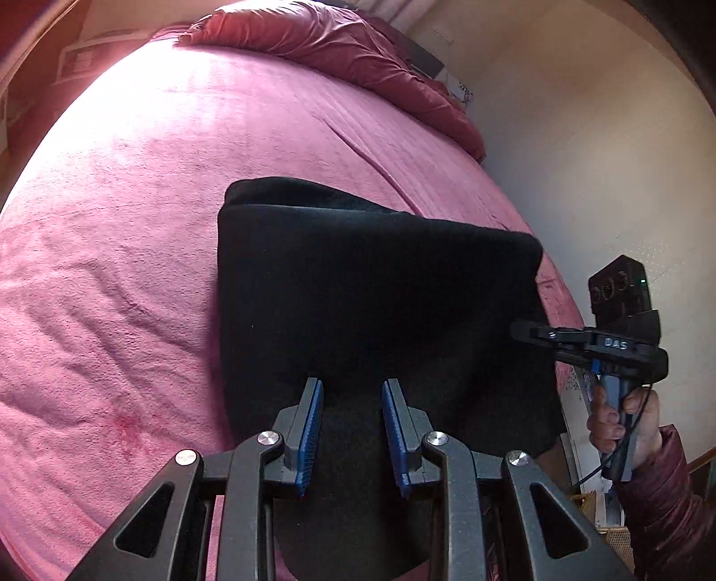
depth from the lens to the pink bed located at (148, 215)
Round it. Approx. 17 cm
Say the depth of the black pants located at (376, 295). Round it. Approx. 17 cm
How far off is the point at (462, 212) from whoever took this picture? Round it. Approx. 55 cm
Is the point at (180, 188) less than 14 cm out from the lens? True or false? False
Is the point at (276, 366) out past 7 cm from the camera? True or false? True
